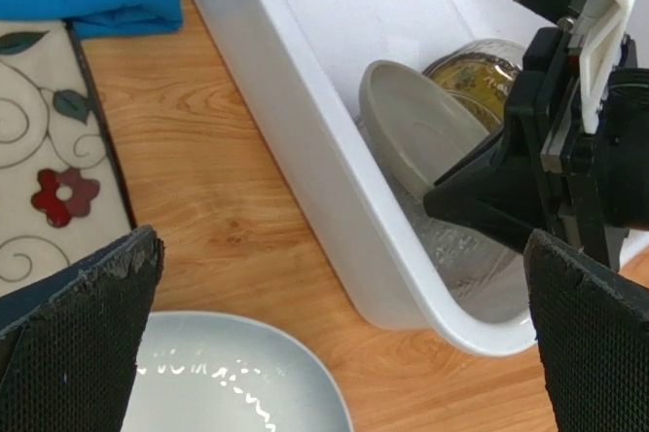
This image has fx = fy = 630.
Would moving the gripper left take it away from the white oval platter seen at (224, 421)?
Answer:
nope
Assess: does a 0.02 m forward motion of the gripper leave the fingertips short of the white oval platter seen at (224, 421)?
Answer:
yep
